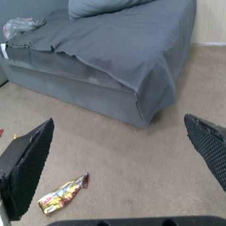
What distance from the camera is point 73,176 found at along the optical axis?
0.667 meters

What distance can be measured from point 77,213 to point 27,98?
919 mm

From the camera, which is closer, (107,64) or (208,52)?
(107,64)

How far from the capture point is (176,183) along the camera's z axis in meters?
0.571

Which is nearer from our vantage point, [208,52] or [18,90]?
[208,52]

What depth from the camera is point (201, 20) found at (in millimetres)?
1131

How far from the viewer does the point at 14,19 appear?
1.200 metres

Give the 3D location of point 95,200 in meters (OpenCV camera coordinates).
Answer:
(-0.068, 0.251, 0.583)

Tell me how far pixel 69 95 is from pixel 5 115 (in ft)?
1.792

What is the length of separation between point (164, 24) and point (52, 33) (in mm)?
684

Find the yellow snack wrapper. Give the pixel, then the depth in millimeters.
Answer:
[62,195], 602 millimeters

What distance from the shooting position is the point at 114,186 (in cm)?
60.4

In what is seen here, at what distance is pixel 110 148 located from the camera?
727 mm

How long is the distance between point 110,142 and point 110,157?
0.236 feet

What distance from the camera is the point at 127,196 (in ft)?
1.879

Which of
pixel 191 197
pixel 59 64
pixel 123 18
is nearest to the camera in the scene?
pixel 191 197

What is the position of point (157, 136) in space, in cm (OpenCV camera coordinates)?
(20.3, 8.1, 72.5)

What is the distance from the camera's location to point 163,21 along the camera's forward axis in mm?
744
